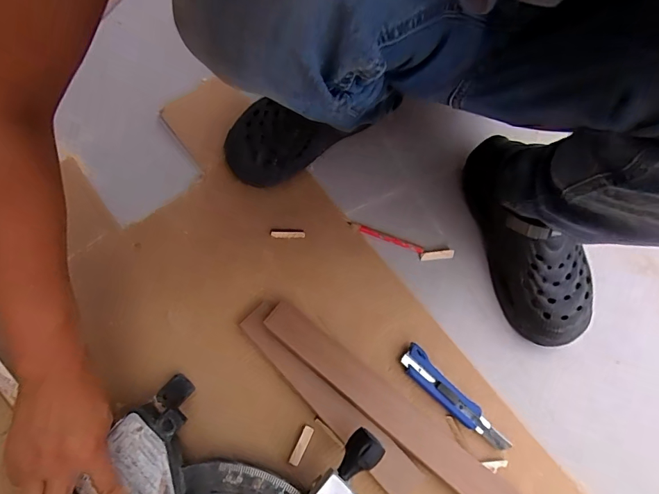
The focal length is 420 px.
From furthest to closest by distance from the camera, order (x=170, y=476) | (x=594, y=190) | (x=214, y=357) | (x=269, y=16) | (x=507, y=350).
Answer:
(x=507, y=350), (x=214, y=357), (x=170, y=476), (x=594, y=190), (x=269, y=16)

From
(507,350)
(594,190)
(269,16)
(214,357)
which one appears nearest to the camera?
(269,16)

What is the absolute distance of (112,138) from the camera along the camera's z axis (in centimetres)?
57.7

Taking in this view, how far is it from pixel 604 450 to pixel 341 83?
0.614 meters

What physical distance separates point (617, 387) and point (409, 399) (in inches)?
11.74

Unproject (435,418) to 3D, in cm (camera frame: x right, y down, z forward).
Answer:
(13.7, 22.6, 56.9)

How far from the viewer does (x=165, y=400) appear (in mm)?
521

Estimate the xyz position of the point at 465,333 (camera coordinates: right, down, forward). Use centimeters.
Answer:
(18.6, 12.0, 60.3)

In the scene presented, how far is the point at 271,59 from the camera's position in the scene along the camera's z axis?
0.748 ft

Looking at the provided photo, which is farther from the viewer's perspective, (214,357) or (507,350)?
(507,350)

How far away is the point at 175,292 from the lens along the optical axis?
1.852 ft

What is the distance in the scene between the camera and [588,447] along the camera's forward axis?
0.595 m

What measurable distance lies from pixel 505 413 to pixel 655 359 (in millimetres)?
239

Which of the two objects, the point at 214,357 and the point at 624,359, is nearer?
the point at 214,357

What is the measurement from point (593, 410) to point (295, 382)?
41.0cm

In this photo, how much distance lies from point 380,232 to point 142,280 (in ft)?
1.160

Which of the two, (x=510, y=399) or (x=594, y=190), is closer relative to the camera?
(x=594, y=190)

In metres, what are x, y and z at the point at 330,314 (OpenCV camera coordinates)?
(0.000, 0.096, 0.597)

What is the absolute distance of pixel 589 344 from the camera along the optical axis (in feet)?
2.083

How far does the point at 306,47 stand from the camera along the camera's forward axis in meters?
0.225

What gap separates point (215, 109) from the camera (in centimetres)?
66.3

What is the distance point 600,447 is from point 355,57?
2.042 ft

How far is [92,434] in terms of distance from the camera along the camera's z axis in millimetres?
380
